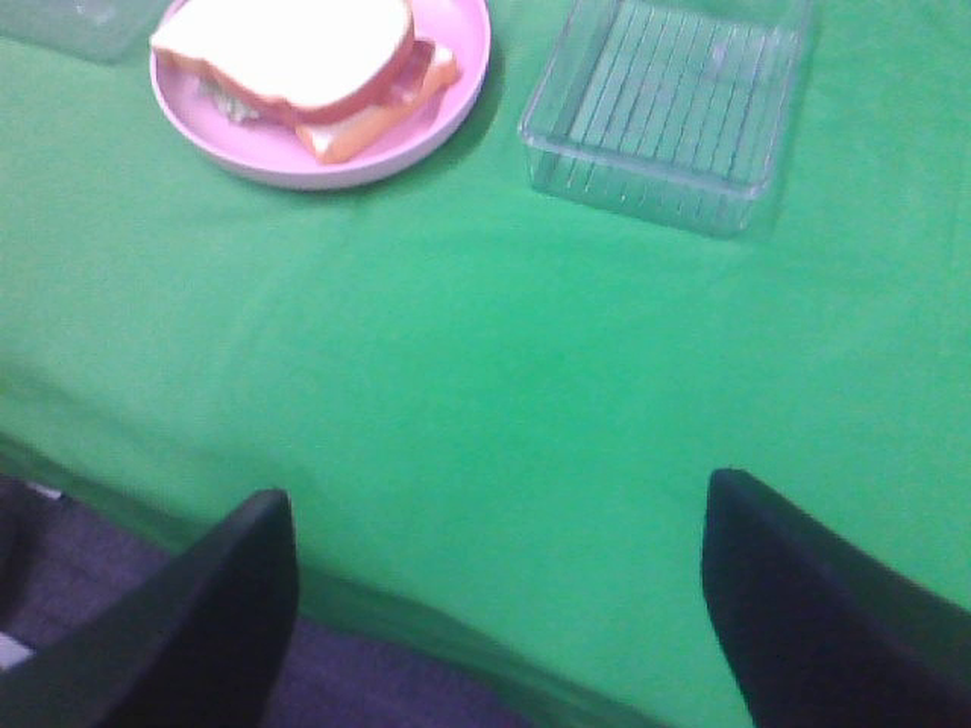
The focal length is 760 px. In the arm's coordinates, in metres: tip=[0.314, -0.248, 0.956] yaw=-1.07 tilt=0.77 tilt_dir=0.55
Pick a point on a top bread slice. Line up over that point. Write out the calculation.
Top bread slice: at (308, 61)
Going straight down, the gripper lands at: (496, 617)
Offset right in the picture ≈ -0.108 m
Offset up in the picture ≈ 0.309 m
Picture right, in the arm's axes = (cos(yaw), sin(yaw)) = (cos(-1.07), sin(-1.07)) = (0.480, -0.877)
Picture up, in the arm's axes = (-sin(yaw), cos(yaw)) = (0.877, 0.480)
Move = offset right × picture right + offset up × picture up = -0.108 × (0.480, -0.877) + 0.309 × (0.877, 0.480) = (0.219, 0.243) m
Target = tip + move = (0.314, -0.248) + (0.219, 0.243) = (0.533, -0.005) m
Length of the move = √(0.219² + 0.243²) = 0.327 m
Lined up already (within 0.02 m)? 0.327 ≥ 0.02, so no
